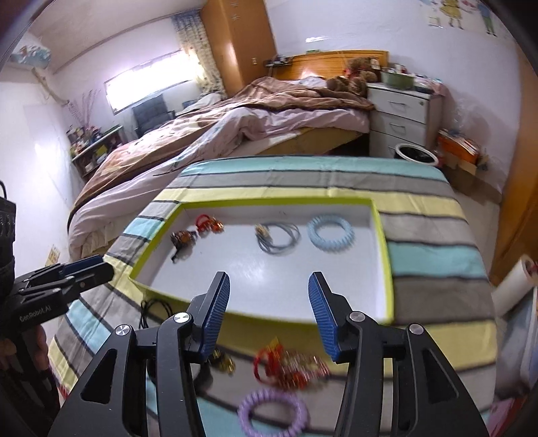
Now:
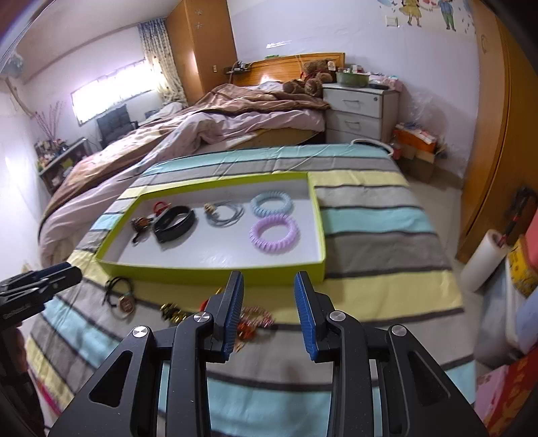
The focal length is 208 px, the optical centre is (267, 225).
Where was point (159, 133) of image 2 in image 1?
[197, 126]
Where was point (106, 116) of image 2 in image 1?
[142, 105]
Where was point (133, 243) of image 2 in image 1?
[173, 260]
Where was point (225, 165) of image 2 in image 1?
[275, 174]
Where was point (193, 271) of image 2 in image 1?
[248, 316]
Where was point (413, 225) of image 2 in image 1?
[468, 269]
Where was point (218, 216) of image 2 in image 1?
[272, 240]
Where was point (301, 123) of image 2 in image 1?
[346, 124]
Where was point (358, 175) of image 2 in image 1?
[418, 201]
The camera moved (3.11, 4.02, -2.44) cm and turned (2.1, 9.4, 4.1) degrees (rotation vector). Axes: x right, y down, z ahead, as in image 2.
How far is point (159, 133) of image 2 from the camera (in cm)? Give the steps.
Same point in image 1: (197, 126)
Lens distortion: too large to triangulate
Depth ≈ 115.2 cm
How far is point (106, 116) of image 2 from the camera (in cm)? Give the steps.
Same point in image 1: (142, 105)
Lens distortion: too large to triangulate
Depth ≈ 174.1 cm
